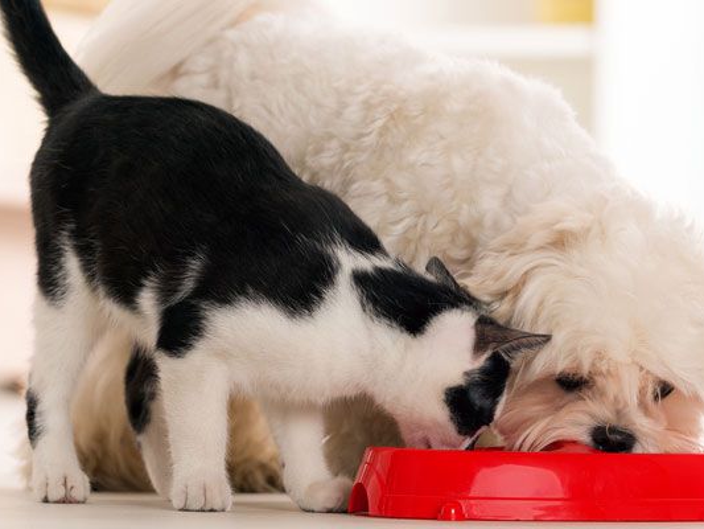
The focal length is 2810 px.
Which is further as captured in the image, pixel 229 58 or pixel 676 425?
pixel 229 58

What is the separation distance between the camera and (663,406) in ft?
15.7

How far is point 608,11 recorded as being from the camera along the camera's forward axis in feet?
42.0

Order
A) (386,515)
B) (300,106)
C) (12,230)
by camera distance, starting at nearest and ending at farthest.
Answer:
(386,515) → (300,106) → (12,230)

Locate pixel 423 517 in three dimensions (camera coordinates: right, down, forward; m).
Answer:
(0.11, 0.38, 4.27)

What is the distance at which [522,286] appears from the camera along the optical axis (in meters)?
4.66

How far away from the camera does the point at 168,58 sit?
5.85 meters

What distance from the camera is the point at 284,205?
4.44 metres

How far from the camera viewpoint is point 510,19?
14.1m

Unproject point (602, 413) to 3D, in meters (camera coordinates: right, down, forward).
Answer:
(0.41, 0.24, 4.62)

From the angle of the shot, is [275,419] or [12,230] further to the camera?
[12,230]

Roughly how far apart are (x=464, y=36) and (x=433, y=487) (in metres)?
8.74

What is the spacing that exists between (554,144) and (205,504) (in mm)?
1081

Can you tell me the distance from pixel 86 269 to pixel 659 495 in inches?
42.8

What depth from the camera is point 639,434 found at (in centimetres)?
461

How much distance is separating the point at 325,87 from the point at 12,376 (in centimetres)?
823

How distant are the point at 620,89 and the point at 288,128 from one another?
7.52m

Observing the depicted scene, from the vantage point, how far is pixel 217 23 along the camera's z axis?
5.87 meters

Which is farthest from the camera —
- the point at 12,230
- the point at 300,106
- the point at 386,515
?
the point at 12,230

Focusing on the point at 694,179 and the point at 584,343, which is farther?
the point at 694,179

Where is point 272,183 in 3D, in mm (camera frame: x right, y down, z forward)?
(-128, -131, 4538)

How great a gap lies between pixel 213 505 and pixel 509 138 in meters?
1.04

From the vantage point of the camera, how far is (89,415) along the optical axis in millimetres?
5937
